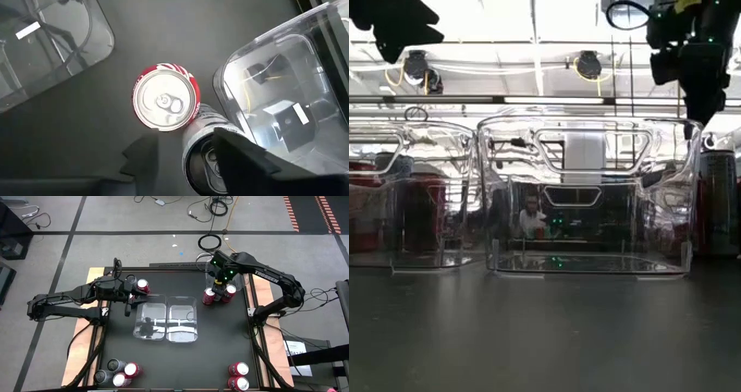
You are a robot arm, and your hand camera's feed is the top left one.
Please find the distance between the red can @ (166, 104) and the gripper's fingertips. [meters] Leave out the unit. 0.060
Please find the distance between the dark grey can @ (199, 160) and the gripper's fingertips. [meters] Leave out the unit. 0.040
